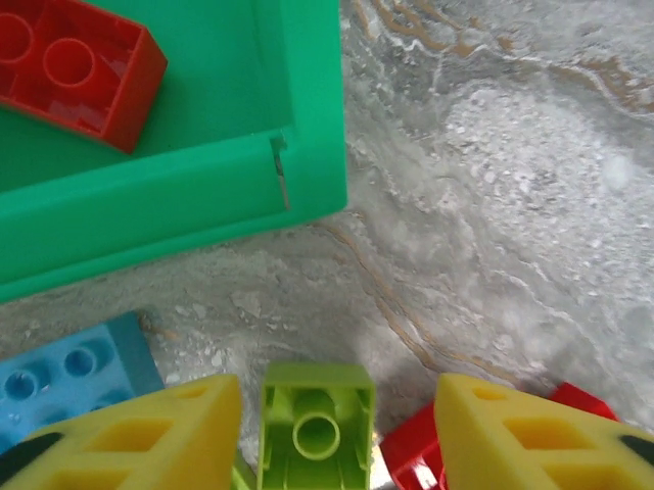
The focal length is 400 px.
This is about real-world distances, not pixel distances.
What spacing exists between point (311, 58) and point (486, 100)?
0.294 ft

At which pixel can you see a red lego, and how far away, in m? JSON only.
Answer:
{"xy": [414, 454], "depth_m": 0.115}

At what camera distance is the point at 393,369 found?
136 mm

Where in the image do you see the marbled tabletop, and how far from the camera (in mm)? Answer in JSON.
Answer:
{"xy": [511, 204], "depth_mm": 139}

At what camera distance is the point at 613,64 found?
141 millimetres

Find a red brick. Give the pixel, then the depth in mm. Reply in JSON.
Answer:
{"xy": [72, 67], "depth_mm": 104}

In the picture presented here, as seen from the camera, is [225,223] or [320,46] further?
[225,223]

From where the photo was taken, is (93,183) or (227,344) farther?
(227,344)

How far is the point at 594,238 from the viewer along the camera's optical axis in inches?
5.56

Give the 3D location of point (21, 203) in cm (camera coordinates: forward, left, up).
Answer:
(8.2, 6.4, 0.9)

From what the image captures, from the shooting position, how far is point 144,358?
0.124 metres

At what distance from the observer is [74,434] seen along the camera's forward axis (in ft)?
0.209

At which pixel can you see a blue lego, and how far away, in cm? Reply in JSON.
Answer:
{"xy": [61, 374], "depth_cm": 10.9}

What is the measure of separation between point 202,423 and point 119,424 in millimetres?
15

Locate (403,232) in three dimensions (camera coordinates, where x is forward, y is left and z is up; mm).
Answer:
(136, -24, 5)

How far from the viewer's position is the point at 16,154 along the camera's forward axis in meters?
0.123

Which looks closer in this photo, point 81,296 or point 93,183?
point 93,183

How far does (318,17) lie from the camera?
0.065 m

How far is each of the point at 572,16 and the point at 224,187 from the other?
0.451 feet

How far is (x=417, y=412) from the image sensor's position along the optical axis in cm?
13.6

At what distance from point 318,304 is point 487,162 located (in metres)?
0.076

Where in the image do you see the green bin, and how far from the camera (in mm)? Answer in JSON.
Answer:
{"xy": [308, 154], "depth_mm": 87}
